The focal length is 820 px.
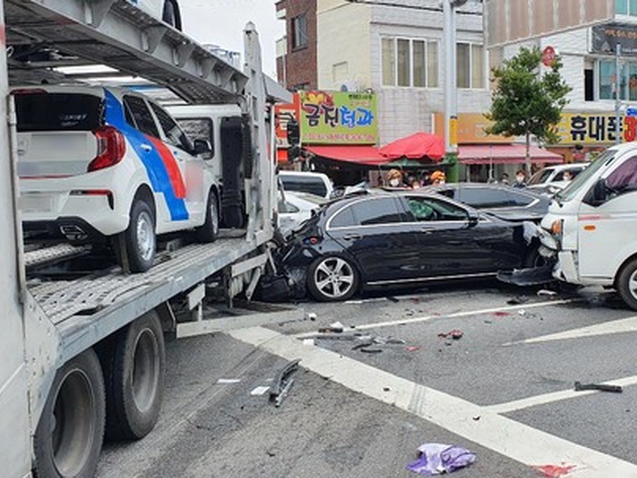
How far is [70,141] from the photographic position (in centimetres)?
614

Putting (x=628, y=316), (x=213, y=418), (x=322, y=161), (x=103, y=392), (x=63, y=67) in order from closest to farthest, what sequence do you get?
(x=103, y=392) → (x=213, y=418) → (x=63, y=67) → (x=628, y=316) → (x=322, y=161)

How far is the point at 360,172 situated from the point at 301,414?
22723mm

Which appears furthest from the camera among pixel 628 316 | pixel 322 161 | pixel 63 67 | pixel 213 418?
pixel 322 161

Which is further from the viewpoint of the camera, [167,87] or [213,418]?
[167,87]

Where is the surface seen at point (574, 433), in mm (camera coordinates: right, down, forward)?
(1685, 1277, 5329)

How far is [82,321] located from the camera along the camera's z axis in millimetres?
4357

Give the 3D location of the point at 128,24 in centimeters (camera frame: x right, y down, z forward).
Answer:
(-124, -141, 551)

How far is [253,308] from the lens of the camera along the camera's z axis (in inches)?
346

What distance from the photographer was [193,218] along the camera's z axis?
322 inches

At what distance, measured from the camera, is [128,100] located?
6849 mm

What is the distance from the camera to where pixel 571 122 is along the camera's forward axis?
31.0 m

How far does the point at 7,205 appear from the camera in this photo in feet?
11.5

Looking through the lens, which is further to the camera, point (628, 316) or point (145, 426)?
point (628, 316)

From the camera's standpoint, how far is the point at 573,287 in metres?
11.2

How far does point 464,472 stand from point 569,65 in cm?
2892

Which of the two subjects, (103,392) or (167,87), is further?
(167,87)

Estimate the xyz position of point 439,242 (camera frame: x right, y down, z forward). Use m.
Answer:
(1.62, 0.04, 10.99)

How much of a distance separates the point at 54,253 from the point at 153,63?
1561mm

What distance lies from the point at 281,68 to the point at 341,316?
29.7m

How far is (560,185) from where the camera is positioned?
20.2 metres

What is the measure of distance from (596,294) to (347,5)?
21.2 metres

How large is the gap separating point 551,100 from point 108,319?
74.1 ft
